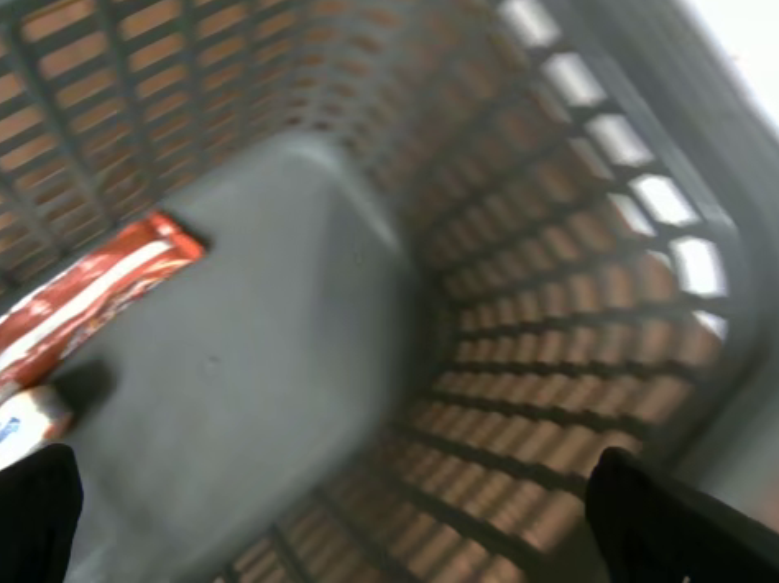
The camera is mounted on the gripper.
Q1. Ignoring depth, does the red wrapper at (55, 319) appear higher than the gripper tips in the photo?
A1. Yes.

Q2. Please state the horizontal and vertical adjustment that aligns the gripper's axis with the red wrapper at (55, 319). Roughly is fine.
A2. To center the red wrapper at (55, 319) on the tool axis, the gripper moves 17 centimetres to the left and 9 centimetres down.

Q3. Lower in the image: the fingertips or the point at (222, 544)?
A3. In the image, the point at (222, 544) appears lower than the fingertips.

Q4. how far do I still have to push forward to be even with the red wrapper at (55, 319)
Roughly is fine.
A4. Something like 22 centimetres.

